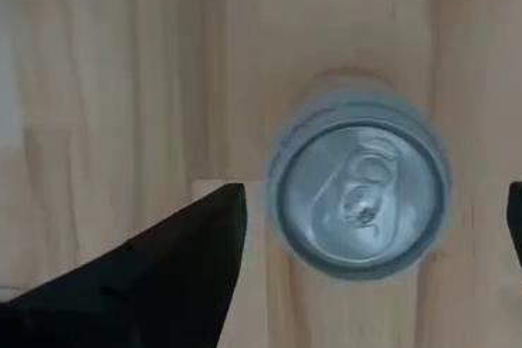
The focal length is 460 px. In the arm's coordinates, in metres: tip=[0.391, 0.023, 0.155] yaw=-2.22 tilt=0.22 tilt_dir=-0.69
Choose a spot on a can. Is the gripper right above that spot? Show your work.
Can: at (358, 186)
Where the gripper would land: (362, 172)
Gap right in the picture ≈ -0.001 m
Gap up in the picture ≈ -0.005 m
Picture right, in the arm's axes = (cos(yaw), sin(yaw)) = (cos(-2.22), sin(-2.22)) = (-0.605, -0.797)
Picture up, in the arm's axes = (-sin(yaw), cos(yaw)) = (0.797, -0.605)
Move = gap right * picture right + gap up * picture up = -0.001 * (-0.605, -0.797) + (-0.005) * (0.797, -0.605) = (-0.003, 0.004) m
Target = tip + move = (0.391, 0.023) + (-0.003, 0.004) = (0.388, 0.027) m
Length of the move = sqrt((-0.003)^2 + 0.004^2) = 0.005 m
Lined up (within 0.02 m)? 0.005 < 0.02, so yes
